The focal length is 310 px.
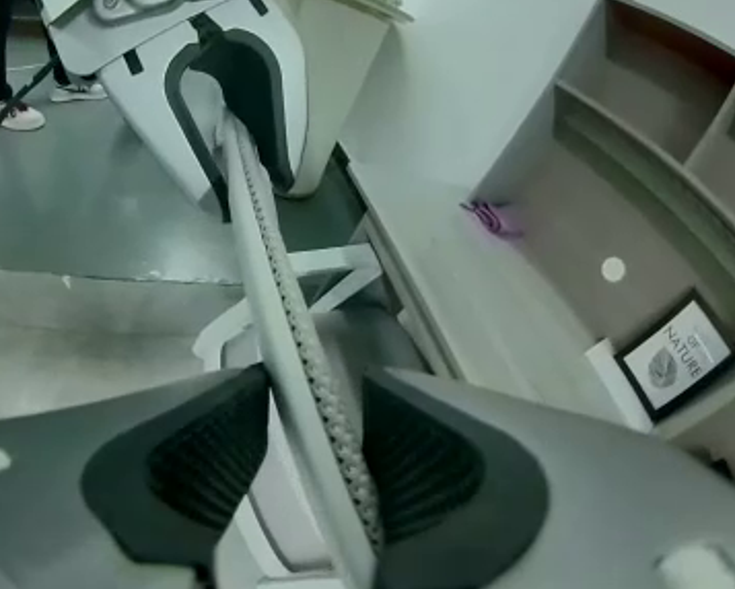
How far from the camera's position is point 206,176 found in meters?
0.125

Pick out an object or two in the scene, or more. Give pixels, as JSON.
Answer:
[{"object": "chair", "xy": [264, 250]}]

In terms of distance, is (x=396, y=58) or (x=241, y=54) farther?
(x=396, y=58)

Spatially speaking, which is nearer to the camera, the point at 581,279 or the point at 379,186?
the point at 379,186

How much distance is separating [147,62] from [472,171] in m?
0.888

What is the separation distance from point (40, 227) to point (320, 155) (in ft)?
3.062

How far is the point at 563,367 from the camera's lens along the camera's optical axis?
495 millimetres

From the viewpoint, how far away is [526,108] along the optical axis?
2.207ft

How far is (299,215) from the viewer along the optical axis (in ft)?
3.604

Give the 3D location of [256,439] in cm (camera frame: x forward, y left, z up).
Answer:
(10.7, 3.8, -5.4)

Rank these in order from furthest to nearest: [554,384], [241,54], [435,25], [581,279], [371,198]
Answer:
1. [435,25]
2. [581,279]
3. [371,198]
4. [554,384]
5. [241,54]

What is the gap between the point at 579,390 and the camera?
47.7 centimetres

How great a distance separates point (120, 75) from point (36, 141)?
1.260 metres

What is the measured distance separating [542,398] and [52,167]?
4.514 ft

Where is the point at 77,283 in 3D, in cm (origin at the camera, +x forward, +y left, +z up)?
(58.4, 71.2, -1.3)

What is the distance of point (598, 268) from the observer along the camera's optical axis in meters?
0.609

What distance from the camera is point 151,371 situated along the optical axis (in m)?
0.799

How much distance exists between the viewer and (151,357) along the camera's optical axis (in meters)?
0.817
